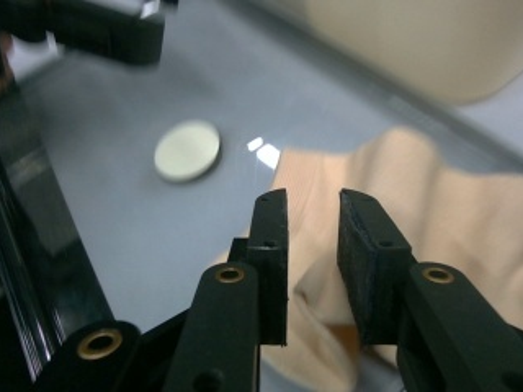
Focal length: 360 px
(1) When painting this scene from back to front, would the sock at column 463, row 221 be painted before the small white disc at column 187, row 151?
Solution: no
(2) Suppose someone rolled the sock at column 463, row 221 directly at the small white disc at column 187, row 151. Would it head toward the left or right of the photo?
Solution: left
(3) Using a heat-style depth colormap where near is light and far is dark, would the small white disc at column 187, row 151 or the sock at column 463, row 221 be the lighter patch? Answer the small white disc at column 187, row 151 or the sock at column 463, row 221.
Solution: the sock
(4) If a push sent the small white disc at column 187, row 151 sliding away from the sock at column 463, row 221, which direction would it head from the camera's viewpoint, right or left?
Solution: left
(5) Ranking the objects by how close they appear to the image's bottom edge, closest first, does the small white disc at column 187, row 151 rank above the sock at column 463, row 221?
Solution: no
